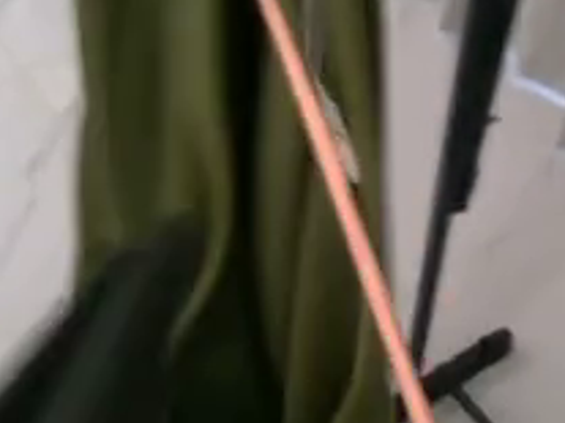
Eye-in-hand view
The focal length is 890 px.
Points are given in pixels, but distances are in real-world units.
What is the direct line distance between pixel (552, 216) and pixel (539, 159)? Looks like 0.138 m.
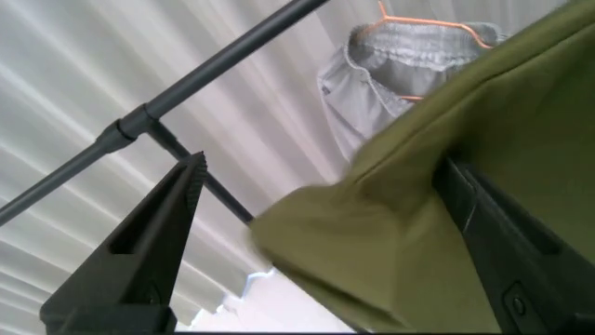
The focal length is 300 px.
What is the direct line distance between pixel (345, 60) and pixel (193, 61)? Looks like 0.610 m.
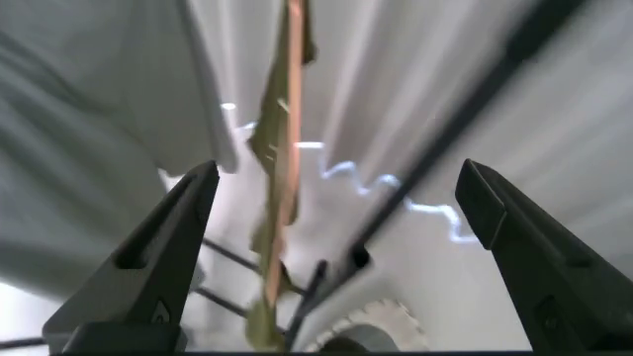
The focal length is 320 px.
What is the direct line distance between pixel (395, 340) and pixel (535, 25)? Looks like 0.800 m.
